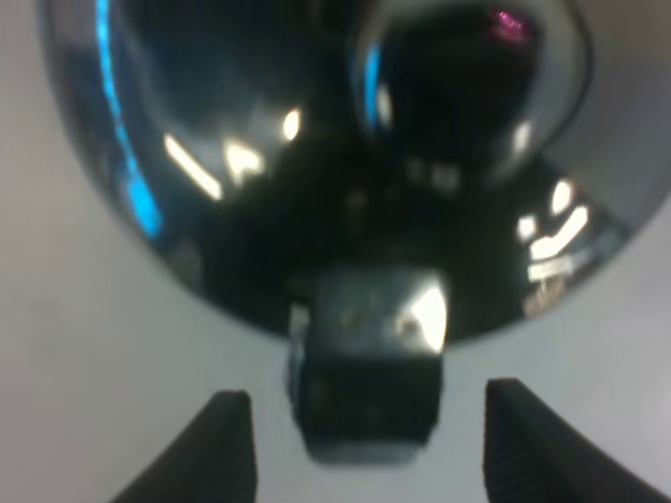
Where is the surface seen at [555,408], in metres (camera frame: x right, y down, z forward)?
(0.070, 0.050, 0.209)

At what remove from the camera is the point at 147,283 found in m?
0.17

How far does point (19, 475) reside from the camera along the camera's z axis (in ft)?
0.61

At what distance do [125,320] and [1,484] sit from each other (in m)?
0.06

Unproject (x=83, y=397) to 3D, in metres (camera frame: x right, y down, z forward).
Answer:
(-0.068, 0.040, 0.179)

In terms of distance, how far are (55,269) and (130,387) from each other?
39 millimetres

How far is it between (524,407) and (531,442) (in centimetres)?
1.0

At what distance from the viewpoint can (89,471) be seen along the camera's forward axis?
189 millimetres

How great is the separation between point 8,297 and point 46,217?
0.02m

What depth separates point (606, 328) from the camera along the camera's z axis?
0.662 ft

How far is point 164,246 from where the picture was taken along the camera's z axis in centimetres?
16.3

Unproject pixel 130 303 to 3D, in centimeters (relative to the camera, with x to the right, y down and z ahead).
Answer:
(-5.3, 1.4, 17.0)

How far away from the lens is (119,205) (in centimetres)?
15.8

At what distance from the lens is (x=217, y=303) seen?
0.17 m

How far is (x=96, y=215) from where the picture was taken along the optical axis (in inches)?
6.26

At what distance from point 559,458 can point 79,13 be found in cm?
12.4

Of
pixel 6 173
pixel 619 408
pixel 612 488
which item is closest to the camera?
pixel 612 488

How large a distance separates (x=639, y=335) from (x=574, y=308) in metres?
0.03

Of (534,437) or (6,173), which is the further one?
(6,173)

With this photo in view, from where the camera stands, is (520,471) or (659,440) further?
(659,440)

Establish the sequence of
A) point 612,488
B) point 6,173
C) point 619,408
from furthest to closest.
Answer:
point 619,408
point 6,173
point 612,488

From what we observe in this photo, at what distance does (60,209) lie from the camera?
0.515ft

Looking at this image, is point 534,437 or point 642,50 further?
point 642,50
